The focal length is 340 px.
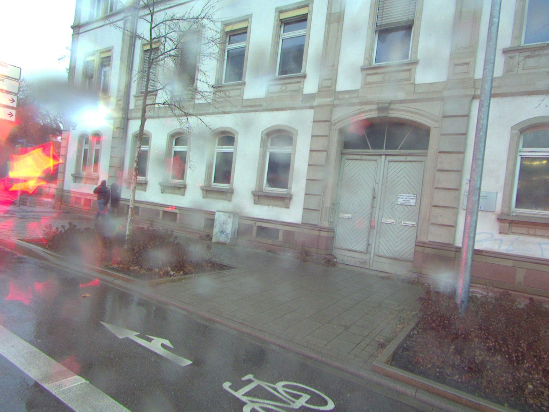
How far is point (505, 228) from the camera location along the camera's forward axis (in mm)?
7340

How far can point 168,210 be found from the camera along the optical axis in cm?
1364

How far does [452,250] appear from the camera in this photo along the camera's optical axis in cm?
784

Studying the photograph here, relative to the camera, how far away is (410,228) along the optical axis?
892cm

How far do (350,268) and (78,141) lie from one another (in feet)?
50.5

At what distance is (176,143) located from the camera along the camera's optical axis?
14068 millimetres

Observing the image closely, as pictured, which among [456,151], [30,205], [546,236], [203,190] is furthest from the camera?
[30,205]

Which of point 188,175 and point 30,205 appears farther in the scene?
point 30,205

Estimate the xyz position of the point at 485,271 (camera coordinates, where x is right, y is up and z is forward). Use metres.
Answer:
(4.79, -1.43, 7.47)

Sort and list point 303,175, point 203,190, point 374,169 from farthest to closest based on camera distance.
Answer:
point 203,190
point 303,175
point 374,169

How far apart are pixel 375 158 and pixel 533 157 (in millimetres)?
3656

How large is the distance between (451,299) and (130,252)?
6058mm

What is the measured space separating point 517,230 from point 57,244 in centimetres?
1033

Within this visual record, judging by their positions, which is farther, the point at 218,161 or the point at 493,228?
the point at 218,161

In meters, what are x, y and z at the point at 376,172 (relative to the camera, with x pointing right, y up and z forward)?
(2.90, 0.90, 9.54)

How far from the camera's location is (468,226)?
779 cm

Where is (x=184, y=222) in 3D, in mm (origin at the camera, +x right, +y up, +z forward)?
(-3426, -629, 13083)

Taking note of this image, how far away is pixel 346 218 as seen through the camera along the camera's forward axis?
32.6 feet

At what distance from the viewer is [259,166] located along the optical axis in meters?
11.3

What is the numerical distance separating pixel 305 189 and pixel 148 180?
24.8 ft

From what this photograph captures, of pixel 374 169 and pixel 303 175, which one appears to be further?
pixel 303 175

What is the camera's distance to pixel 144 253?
7.84 meters

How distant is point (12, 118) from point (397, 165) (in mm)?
15341
